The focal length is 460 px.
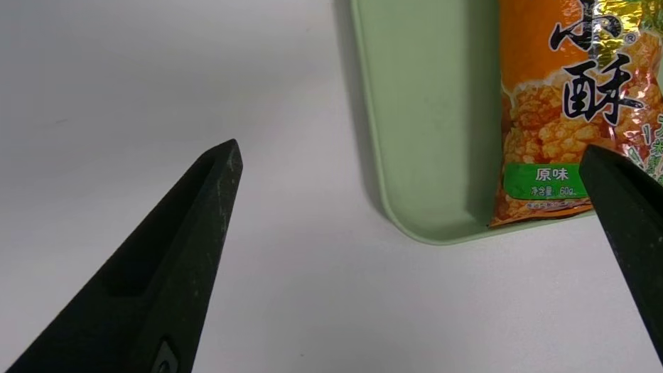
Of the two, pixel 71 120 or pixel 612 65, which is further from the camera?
pixel 71 120

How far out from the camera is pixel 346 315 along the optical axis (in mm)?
257

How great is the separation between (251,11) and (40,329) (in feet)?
0.63

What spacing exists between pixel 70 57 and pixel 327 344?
7.61 inches

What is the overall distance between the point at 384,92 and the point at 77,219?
0.538ft

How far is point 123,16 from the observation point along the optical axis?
0.709 feet

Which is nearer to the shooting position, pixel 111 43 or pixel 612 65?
pixel 612 65

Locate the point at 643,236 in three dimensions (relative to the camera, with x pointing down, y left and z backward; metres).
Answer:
(0.010, -0.064, -0.088)

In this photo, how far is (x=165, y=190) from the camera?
0.23 m

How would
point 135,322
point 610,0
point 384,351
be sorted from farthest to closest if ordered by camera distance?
point 384,351 → point 610,0 → point 135,322

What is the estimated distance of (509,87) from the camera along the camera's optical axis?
0.21 metres

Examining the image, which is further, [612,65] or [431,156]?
[431,156]

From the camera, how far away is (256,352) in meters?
0.26

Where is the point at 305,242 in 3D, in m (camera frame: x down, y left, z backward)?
(0.029, 0.013, -0.246)

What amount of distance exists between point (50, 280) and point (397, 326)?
18.1 centimetres

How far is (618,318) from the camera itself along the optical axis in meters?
0.27

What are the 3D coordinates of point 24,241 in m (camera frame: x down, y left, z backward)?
(0.027, 0.148, -0.237)

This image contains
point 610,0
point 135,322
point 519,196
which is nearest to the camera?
point 135,322

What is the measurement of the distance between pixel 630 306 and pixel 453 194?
0.14 metres

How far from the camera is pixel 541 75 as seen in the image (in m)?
0.19

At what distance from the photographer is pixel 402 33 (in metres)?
0.22

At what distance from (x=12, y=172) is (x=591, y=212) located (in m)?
0.29

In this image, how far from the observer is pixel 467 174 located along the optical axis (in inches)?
9.46
